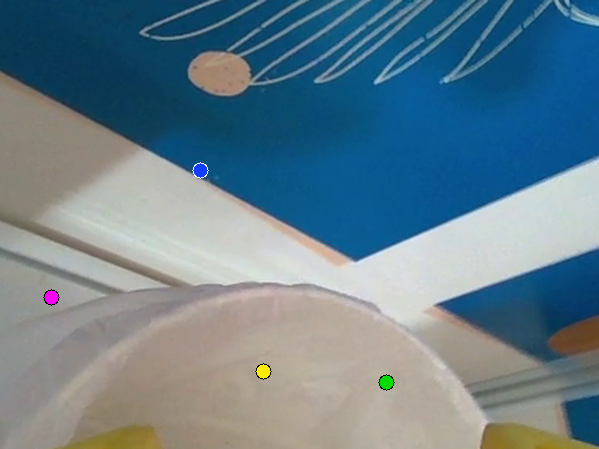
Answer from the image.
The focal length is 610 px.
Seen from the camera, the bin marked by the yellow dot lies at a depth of 24.5 cm.
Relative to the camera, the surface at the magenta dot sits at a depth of 45.6 cm.
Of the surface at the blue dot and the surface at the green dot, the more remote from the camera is the surface at the blue dot.
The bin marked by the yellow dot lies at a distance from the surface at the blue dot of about 21.2 cm.
